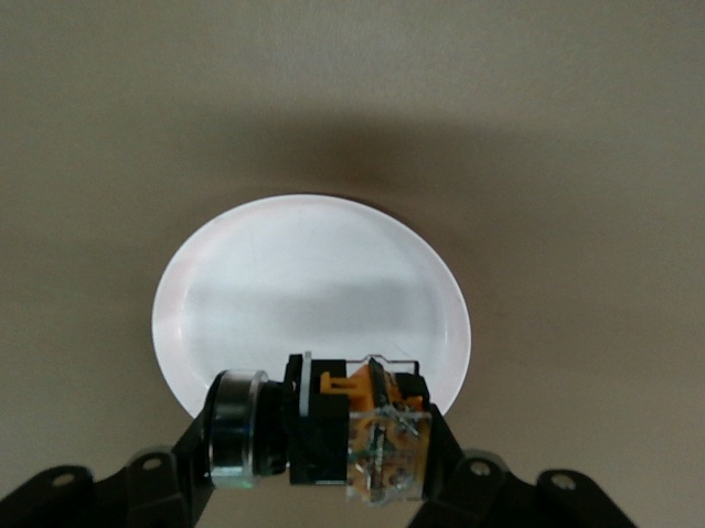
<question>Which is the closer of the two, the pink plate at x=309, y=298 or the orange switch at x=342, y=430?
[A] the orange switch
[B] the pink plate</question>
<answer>A</answer>
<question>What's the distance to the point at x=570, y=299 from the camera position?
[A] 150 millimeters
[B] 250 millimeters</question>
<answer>B</answer>
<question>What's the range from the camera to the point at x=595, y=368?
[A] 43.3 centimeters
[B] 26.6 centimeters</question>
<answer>B</answer>
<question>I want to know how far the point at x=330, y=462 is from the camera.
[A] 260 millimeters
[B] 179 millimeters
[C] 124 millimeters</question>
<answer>C</answer>
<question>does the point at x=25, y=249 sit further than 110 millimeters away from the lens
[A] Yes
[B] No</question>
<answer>A</answer>
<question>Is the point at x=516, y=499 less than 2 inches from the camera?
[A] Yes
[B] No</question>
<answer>B</answer>
